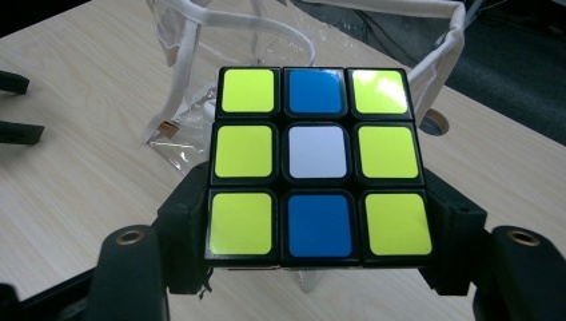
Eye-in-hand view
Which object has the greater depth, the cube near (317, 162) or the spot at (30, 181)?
The spot at (30, 181) is more distant.

